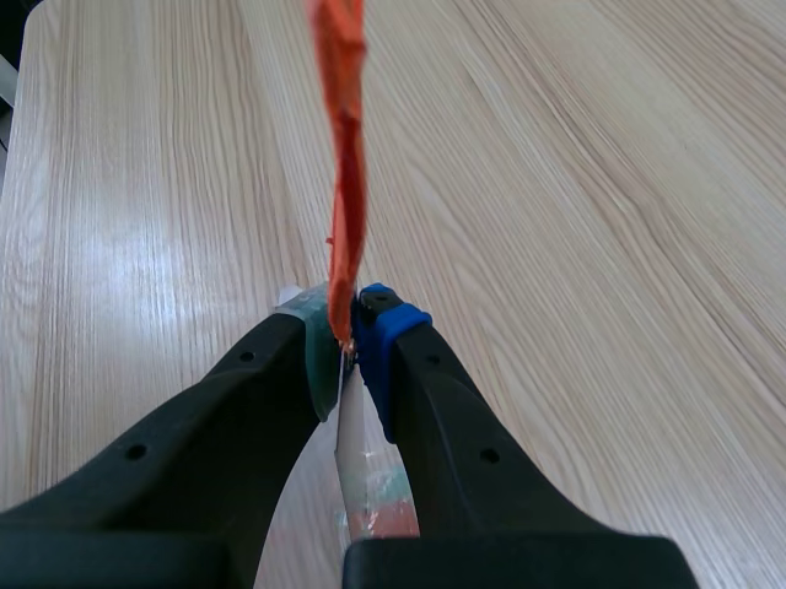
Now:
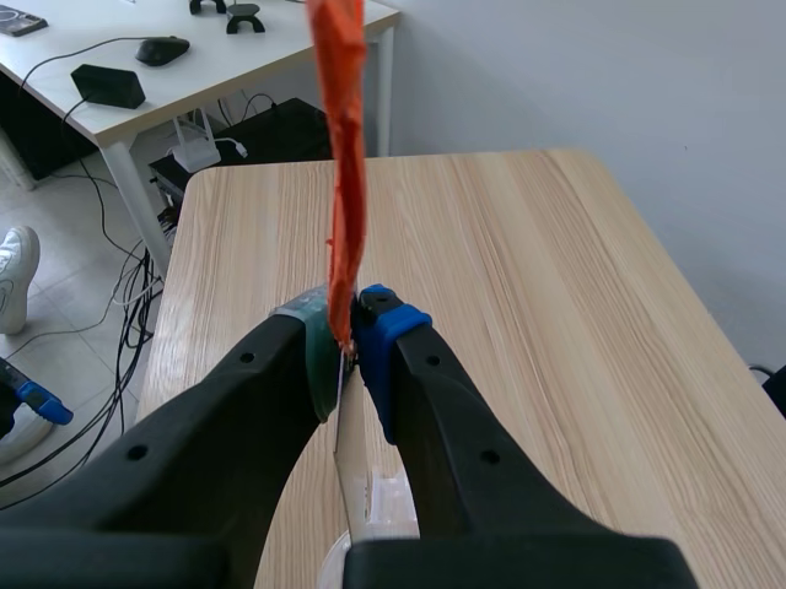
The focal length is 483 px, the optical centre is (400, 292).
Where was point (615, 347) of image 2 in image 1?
[679, 58]
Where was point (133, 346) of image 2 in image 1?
hidden
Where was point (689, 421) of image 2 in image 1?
out of view
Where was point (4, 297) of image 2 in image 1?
out of view
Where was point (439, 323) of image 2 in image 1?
[398, 94]
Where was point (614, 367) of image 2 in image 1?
[683, 84]
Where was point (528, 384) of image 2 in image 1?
[550, 140]
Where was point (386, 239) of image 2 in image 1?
[305, 12]
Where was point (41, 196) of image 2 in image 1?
out of view
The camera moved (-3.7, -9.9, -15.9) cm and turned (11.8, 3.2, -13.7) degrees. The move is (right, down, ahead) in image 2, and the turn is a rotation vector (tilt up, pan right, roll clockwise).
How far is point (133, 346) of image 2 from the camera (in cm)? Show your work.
Match in image 1: hidden, so can't triangulate
Depth by eye ≈ 130.7 cm
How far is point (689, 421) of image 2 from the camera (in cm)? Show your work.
Match in image 1: out of view, so can't triangulate
Depth by eye ≈ 44.6 cm
